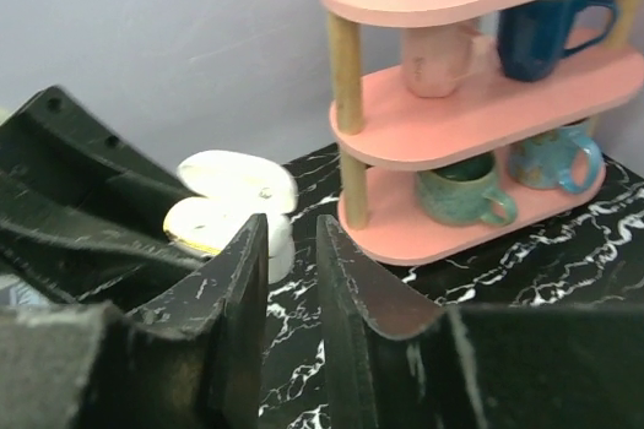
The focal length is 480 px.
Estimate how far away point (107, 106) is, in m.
0.665
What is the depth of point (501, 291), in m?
0.587
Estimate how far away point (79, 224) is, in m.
0.202
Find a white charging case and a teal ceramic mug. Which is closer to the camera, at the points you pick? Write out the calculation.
White charging case: at (238, 186), depth ≈ 19.7 cm
Teal ceramic mug: at (459, 194), depth ≈ 58.1 cm
Compare the depths: 19.7 < 58.1
Closer to the camera: white charging case
